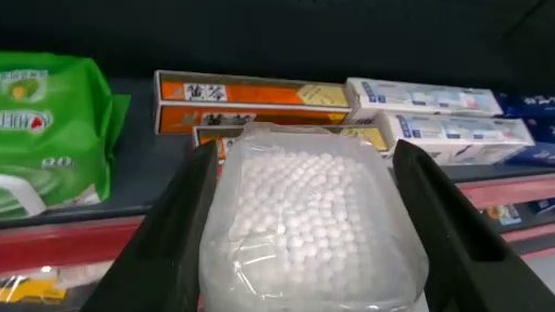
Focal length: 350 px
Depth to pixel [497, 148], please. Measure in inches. Around 16.2 inches.
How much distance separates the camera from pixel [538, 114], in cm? The camera is 46.3 centimeters from pixel [538, 114].
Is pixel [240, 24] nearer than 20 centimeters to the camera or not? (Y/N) N.
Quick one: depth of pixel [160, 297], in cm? It's 7.0 centimeters away.
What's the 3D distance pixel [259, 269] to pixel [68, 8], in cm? 39.4 centimeters or so.
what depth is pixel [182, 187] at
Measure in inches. About 4.0 inches.
